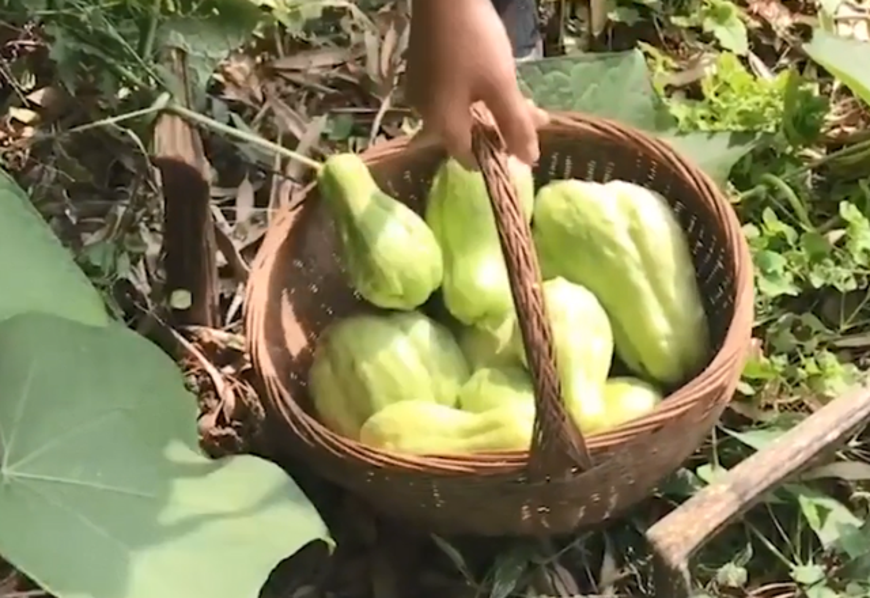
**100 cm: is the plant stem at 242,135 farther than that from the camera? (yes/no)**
Yes.

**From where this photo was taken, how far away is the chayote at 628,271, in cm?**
159.6

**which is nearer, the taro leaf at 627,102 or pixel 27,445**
pixel 27,445

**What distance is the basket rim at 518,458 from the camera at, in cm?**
144.2

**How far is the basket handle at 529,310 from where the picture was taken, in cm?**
137.7

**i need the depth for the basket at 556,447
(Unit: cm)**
141.0

